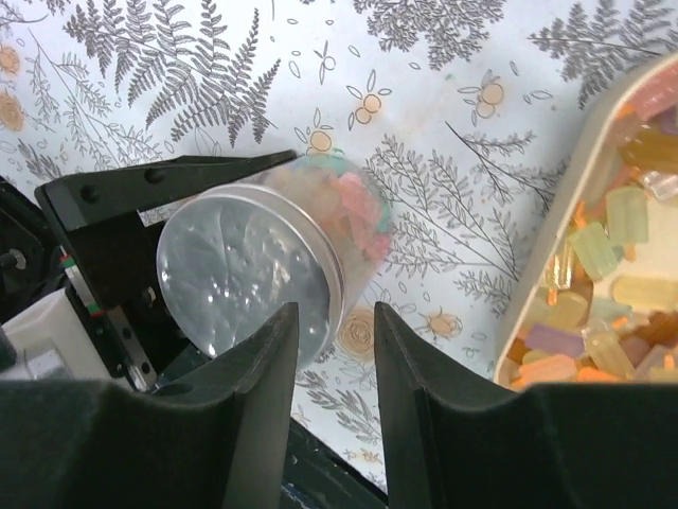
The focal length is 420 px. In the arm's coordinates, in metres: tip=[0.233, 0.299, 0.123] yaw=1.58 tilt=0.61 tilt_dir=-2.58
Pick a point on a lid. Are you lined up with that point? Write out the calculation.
Lid: at (241, 253)
Where the gripper would land if lowered straight down: (402, 229)
Gap right in the image ≈ -0.044 m
Gap up in the image ≈ 0.014 m (measured in the arm's xy plane; from this camera angle, the point appears below the landing spot)
Image right, in the arm's axes = (cos(yaw), sin(yaw)) = (cos(1.58), sin(1.58)) = (-0.009, 1.000)
Image up, in the arm's axes = (-sin(yaw), cos(yaw)) = (-1.000, -0.009)
Move = gap right × image right + gap up × image up = -0.044 × (-0.009, 1.000) + 0.014 × (-1.000, -0.009) = (-0.014, -0.044) m
Goal = tip + move = (0.233, 0.299) + (-0.014, -0.044) = (0.219, 0.255) m
Length of the move = √((-0.014)² + (-0.044)²) = 0.046 m
Lined up (within 0.02 m)? 0.046 ≥ 0.02, so no
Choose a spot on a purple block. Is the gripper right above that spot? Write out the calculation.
Purple block: at (545, 338)
Where the gripper would land if lowered straight down: (402, 229)
Gap right in the image ≈ 0.083 m
Gap up in the image ≈ -0.046 m
Image right, in the arm's axes = (cos(yaw), sin(yaw)) = (cos(1.58), sin(1.58)) = (-0.009, 1.000)
Image up, in the arm's axes = (-sin(yaw), cos(yaw)) = (-1.000, -0.009)
Move = gap right × image right + gap up × image up = 0.083 × (-0.009, 1.000) + (-0.046) × (-1.000, -0.009) = (0.045, 0.083) m
Goal = tip + move = (0.233, 0.299) + (0.045, 0.083) = (0.278, 0.382) m
Length of the move = √(0.045² + 0.083²) = 0.094 m
Lined up (within 0.02 m)? 0.094 ≥ 0.02, so no
